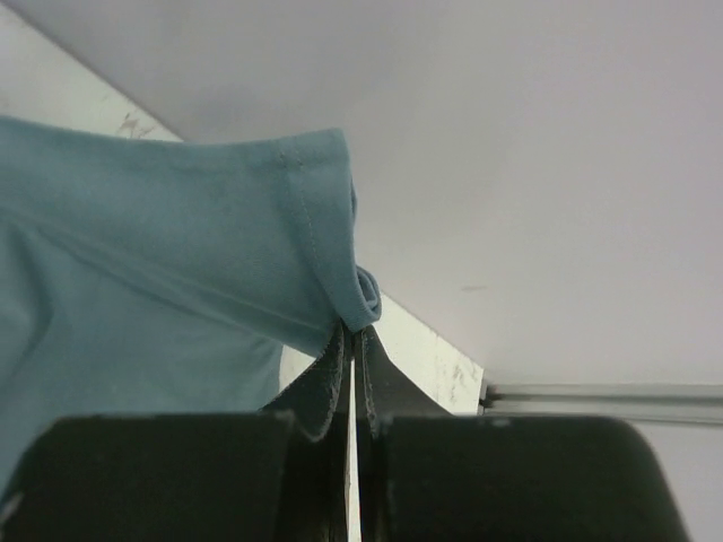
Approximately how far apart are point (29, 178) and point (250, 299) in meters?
0.113

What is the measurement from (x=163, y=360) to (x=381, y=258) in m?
0.174

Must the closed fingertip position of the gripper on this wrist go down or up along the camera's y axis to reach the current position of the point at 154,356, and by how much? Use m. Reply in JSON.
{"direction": "down", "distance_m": 0.027}

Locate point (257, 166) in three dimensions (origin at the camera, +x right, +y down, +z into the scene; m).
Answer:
(-0.038, -0.039, 0.164)

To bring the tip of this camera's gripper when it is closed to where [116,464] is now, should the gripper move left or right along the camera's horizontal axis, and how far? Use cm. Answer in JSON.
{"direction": "left", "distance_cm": 1.6}

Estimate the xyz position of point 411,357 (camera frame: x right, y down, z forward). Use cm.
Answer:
(4.8, 7.9, 40.7)

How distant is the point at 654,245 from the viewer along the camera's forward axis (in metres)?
0.259

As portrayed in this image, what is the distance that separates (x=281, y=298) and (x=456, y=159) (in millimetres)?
136

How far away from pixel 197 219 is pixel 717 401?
44.3cm

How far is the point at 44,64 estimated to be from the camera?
0.236 metres

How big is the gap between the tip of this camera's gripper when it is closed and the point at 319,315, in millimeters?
17

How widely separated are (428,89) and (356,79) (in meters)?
0.036

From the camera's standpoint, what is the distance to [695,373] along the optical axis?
374 millimetres

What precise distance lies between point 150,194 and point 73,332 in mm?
100

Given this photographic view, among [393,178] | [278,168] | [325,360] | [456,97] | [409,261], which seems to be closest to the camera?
[325,360]

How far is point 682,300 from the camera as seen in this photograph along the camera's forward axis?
0.296m

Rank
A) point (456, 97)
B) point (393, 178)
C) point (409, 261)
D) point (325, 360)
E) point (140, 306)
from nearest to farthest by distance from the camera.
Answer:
1. point (325, 360)
2. point (456, 97)
3. point (140, 306)
4. point (393, 178)
5. point (409, 261)

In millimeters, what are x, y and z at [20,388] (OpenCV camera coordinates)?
(-160, 55, 206)

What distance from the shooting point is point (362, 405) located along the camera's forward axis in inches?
3.20

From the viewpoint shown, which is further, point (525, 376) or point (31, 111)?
point (525, 376)

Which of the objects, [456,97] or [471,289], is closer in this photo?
[456,97]

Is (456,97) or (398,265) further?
(398,265)

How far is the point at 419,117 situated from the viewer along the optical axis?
0.226 metres

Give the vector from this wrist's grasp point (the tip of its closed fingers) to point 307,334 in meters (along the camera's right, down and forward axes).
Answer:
(-0.017, 0.003, 0.017)

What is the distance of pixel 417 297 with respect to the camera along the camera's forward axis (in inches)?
15.28

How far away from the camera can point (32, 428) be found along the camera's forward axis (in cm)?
20.6

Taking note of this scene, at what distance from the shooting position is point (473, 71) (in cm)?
19.7
